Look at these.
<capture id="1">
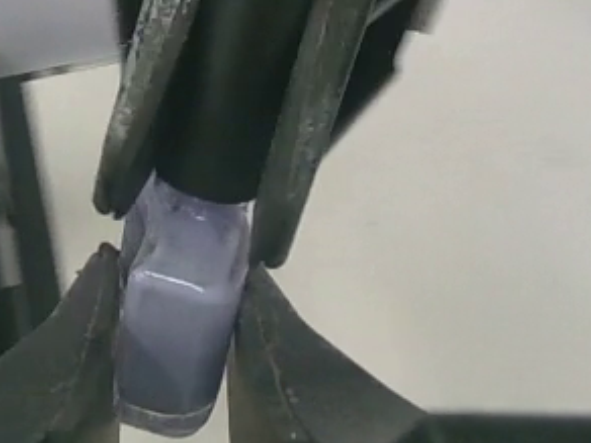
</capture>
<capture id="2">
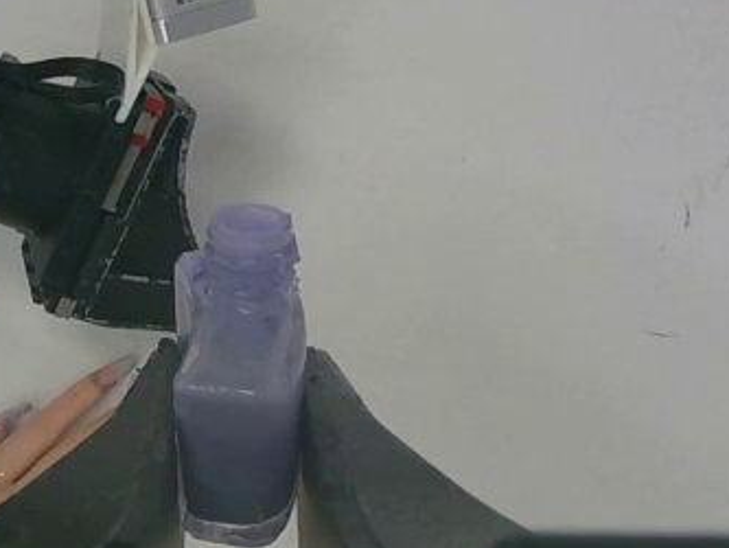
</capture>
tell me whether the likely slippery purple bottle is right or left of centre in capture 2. left
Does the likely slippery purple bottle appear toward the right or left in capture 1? left
